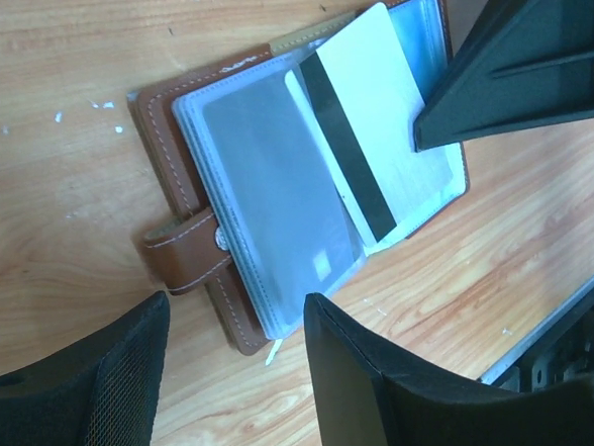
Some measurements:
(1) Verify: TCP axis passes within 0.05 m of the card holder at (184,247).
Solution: Yes
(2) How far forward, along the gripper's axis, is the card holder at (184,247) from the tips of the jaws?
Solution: About 0.01 m, forward only.
